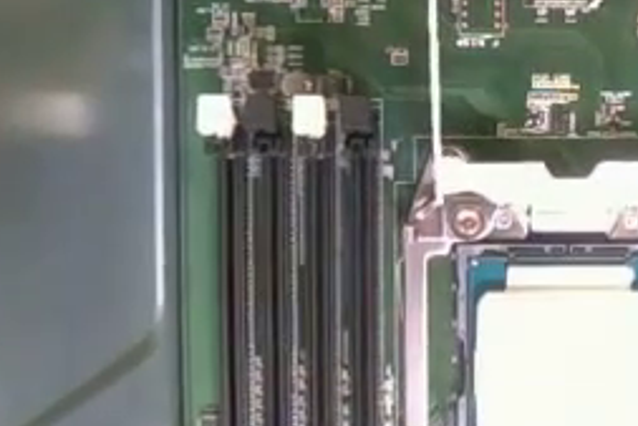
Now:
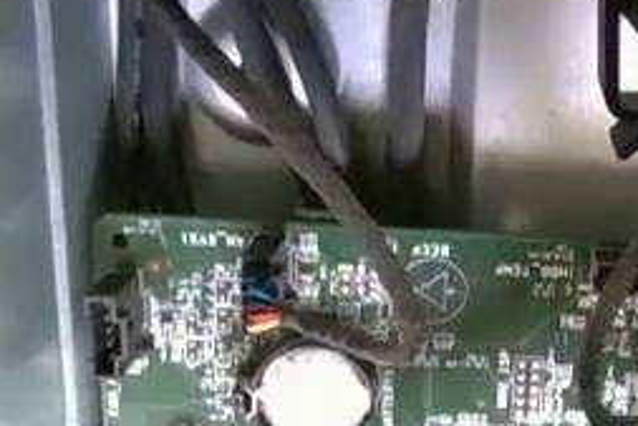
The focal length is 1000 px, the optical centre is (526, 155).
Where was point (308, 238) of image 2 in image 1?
out of view
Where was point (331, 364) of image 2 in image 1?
out of view
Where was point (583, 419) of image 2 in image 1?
out of view
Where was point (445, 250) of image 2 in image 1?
out of view
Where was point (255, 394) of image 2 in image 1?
out of view
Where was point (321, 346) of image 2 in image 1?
out of view
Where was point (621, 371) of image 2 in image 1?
out of view
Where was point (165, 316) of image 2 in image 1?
out of view
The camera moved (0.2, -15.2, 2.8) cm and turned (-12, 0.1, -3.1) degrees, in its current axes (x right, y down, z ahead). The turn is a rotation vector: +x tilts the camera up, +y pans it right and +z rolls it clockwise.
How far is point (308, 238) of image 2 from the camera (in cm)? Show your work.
In image 1: out of view, so can't triangulate
Estimated depth ~ 17.4 cm
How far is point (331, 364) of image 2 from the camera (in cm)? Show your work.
In image 1: out of view, so can't triangulate
Estimated depth ~ 17.4 cm
